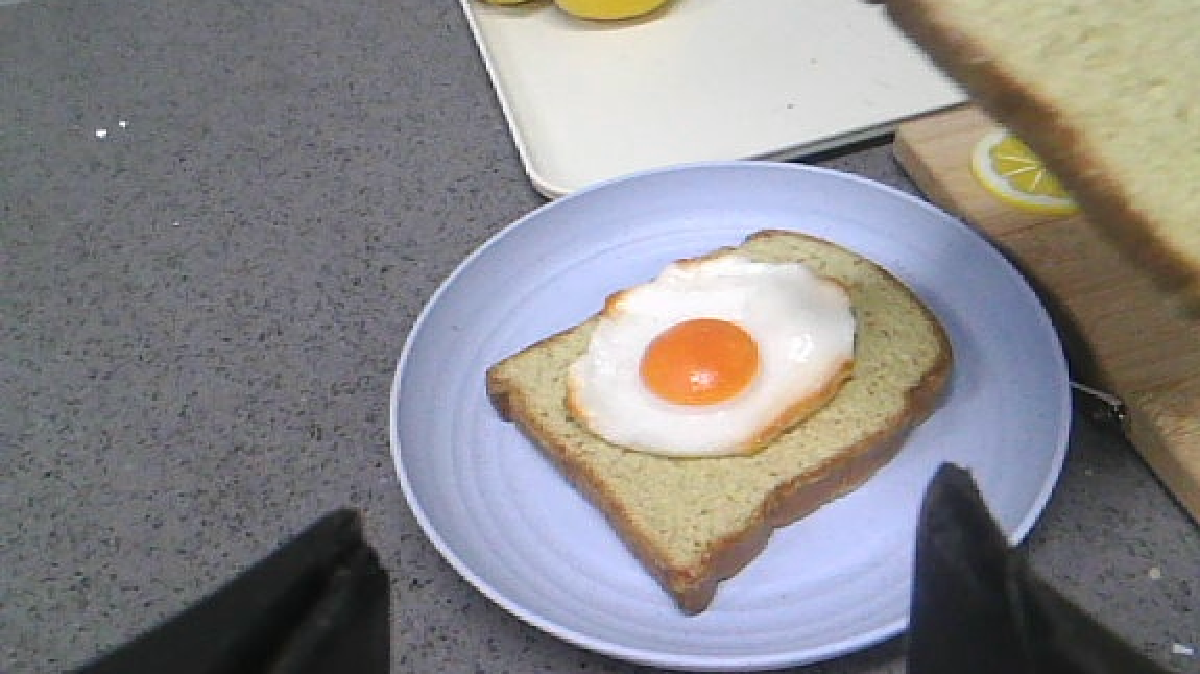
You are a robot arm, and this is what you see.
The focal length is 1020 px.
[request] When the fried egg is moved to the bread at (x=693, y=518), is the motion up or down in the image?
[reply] down
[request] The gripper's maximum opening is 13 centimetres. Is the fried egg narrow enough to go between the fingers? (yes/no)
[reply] Yes.
